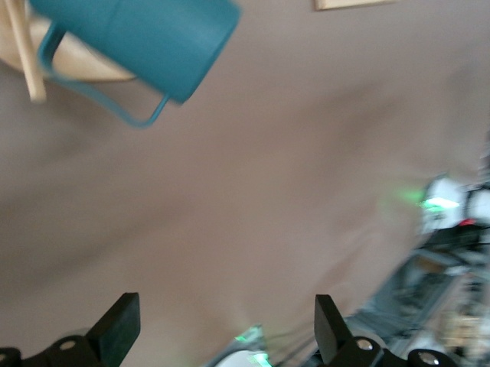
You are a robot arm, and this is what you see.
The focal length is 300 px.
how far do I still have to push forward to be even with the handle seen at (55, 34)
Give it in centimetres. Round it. 6 cm ahead.
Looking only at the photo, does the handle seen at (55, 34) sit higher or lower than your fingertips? The handle seen at (55, 34) is higher in the photo.
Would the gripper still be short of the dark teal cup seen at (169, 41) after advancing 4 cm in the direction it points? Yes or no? No.
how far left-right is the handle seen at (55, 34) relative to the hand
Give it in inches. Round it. 5 in to the left to line up with the handle seen at (55, 34).
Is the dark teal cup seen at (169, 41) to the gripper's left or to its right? Left for the dark teal cup seen at (169, 41).
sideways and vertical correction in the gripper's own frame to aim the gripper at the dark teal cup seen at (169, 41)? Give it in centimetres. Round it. Aligning the claw with the dark teal cup seen at (169, 41) in gripper coordinates takes 3 cm to the left and 15 cm up.
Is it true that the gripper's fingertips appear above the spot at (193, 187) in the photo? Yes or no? No.
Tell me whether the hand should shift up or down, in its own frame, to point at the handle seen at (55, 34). For pointing at the handle seen at (55, 34), the required vertical shift in gripper coordinates is up.
